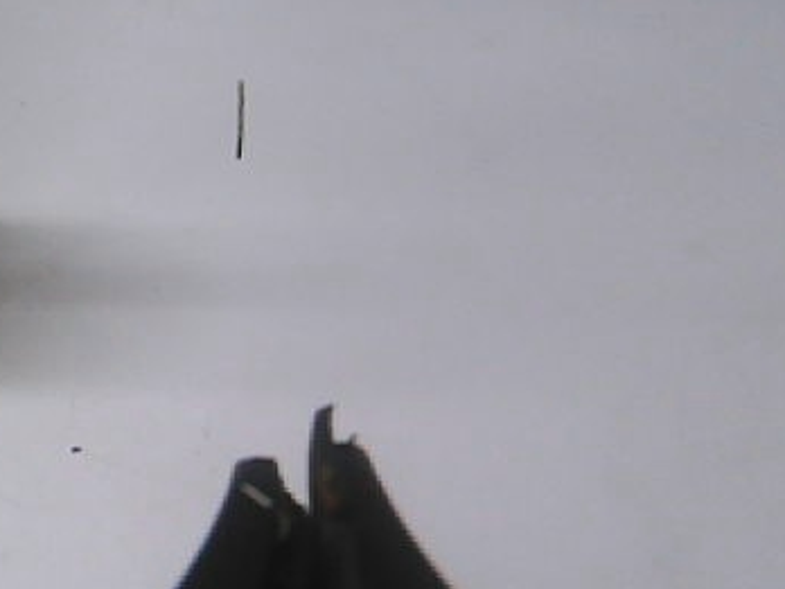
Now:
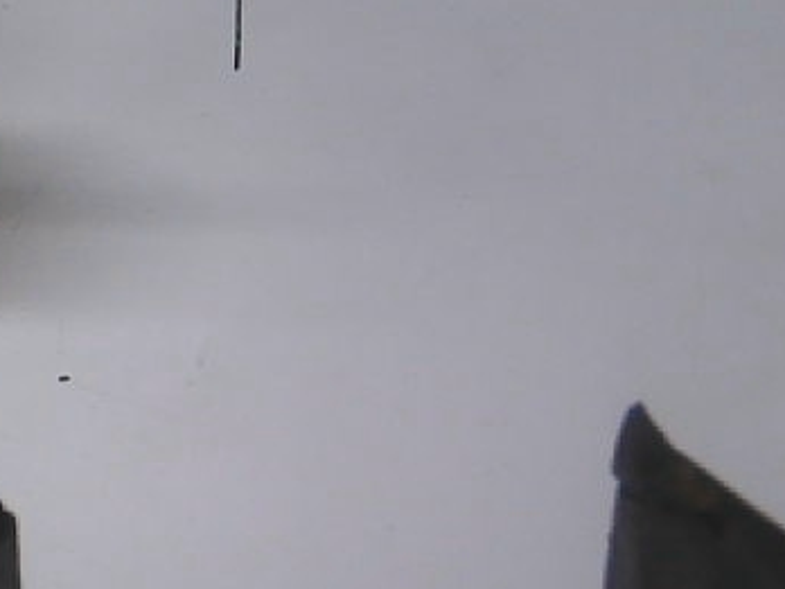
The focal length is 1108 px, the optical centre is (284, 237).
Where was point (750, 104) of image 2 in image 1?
[723, 187]
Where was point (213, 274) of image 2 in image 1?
[216, 350]
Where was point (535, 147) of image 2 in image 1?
[521, 229]
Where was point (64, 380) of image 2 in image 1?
[76, 451]
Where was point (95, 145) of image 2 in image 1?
[106, 231]
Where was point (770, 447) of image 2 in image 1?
[752, 513]
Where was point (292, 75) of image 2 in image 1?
[290, 164]
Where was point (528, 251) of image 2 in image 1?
[516, 326]
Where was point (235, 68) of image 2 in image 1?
[238, 157]
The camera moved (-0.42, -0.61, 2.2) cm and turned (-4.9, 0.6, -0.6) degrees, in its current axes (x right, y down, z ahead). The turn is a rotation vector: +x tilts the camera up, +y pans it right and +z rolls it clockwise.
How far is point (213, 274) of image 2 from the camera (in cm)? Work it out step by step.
In image 1: (216, 350)
Lens distortion: small
With the camera's turn undone = (216, 350) rotated by (4.9, -0.6, 0.6) degrees = (204, 254)
Shift in y = 254 - 274 = -20 px
Pixels from centre = 254 - 237 = 17 px
Depth = (focal length * move down - pixels from centre * move ahead) / shift = (1108 * (-0.61) - 17 * 2.2) / (-20) = (-675.88 - 37.4) / (-20) = -713.28 / (-20) = 35.7 cm
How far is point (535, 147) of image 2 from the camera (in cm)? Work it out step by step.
In image 1: (521, 229)
Lens distortion: small
With the camera's turn undone = (521, 229) rotated by (4.9, -0.6, 0.6) degrees = (510, 137)
Shift in x = 510 - 535 = -25 px
Pixels from centre = 510 - 284 = 226 px
Depth = (focal length * move right - pixels from centre * move ahead) / shift = (1108 * (-0.42) - 226 * 2.2) / (-25) = (-465.36 - 497.2) / (-25) = -962.56 / (-25) = 38.5 cm
